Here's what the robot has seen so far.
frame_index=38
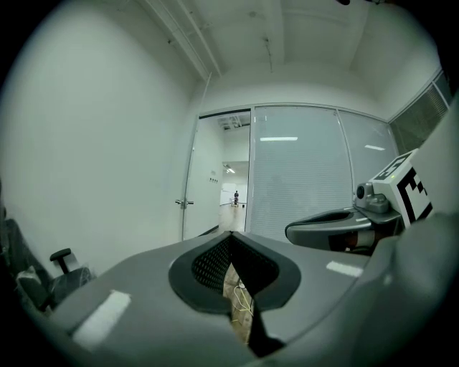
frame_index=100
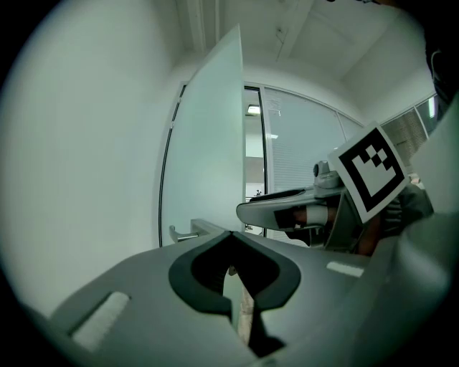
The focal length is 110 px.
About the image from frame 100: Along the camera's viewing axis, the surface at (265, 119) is 88 cm out.
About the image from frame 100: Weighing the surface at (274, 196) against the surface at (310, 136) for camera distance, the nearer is the surface at (274, 196).
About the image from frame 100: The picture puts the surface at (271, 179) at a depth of 82 cm.
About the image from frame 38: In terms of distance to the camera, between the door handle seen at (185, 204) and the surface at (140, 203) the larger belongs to the surface at (140, 203).
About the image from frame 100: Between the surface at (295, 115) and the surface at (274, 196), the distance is 122 cm.
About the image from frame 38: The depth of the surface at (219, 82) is 150 cm.
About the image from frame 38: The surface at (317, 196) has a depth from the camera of 94 cm.
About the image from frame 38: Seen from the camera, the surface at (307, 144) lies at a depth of 102 cm.
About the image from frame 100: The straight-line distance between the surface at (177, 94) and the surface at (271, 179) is 125 cm.
